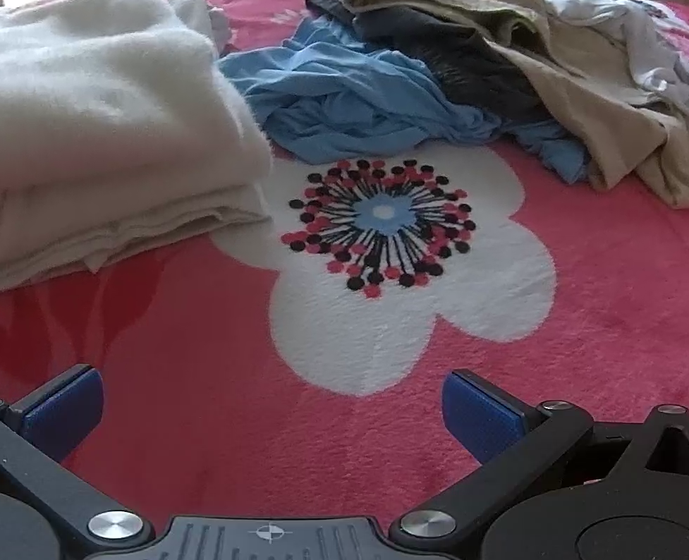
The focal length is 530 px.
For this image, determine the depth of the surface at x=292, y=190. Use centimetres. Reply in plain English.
The distance between the lens and the surface at x=292, y=190 is 36.5 centimetres.
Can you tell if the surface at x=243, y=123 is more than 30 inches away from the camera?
no
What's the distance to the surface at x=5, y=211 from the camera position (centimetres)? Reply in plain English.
The distance from the camera to the surface at x=5, y=211 is 26.0 centimetres.
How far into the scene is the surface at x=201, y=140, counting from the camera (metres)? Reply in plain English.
In this image, the depth of the surface at x=201, y=140 is roughly 0.274 metres.
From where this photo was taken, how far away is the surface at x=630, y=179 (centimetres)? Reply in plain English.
The surface at x=630, y=179 has a depth from the camera of 43.3 centimetres.
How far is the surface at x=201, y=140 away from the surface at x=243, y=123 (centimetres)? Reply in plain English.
A string stretched from the surface at x=201, y=140 to the surface at x=243, y=123 would measure 4.0 centimetres.
